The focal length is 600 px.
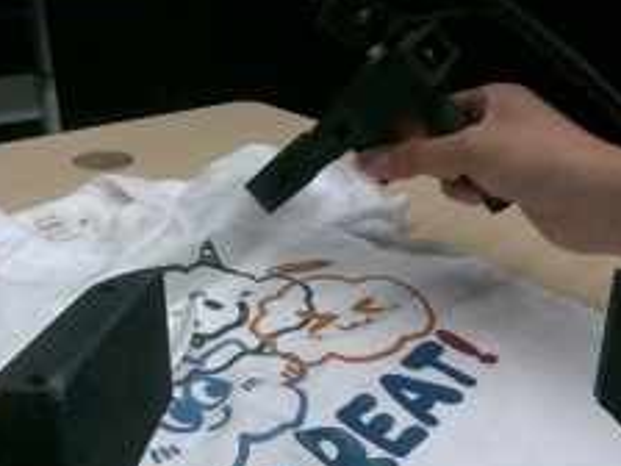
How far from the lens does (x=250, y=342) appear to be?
0.302 meters

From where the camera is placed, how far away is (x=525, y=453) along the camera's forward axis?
24.8 cm

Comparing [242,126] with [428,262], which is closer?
[428,262]

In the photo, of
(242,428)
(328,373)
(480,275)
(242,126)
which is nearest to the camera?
(242,428)

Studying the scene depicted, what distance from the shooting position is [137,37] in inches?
87.29

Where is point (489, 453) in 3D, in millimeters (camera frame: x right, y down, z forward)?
(76, 93, 246)

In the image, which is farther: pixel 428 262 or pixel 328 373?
pixel 428 262

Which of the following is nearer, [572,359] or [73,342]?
[73,342]

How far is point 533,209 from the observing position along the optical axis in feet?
1.013

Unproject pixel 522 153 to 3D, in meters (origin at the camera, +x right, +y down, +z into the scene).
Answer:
(0.105, -0.039, 0.295)

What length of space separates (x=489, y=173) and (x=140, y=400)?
252mm

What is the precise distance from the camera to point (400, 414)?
0.862 feet

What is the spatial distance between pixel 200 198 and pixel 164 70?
73.83 inches

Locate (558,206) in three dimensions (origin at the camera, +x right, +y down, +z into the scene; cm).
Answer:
(12.3, -1.3, 29.3)

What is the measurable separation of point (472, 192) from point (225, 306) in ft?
0.507

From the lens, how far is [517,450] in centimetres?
24.9

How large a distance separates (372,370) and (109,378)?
0.224 m

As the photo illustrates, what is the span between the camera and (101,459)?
0.075m

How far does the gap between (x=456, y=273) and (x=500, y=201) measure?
0.067 m

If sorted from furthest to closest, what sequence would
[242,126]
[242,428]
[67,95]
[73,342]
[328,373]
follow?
[67,95] > [242,126] > [328,373] > [242,428] > [73,342]

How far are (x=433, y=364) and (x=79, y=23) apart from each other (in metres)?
2.153

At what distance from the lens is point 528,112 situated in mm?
312

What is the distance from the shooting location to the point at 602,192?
0.280 m
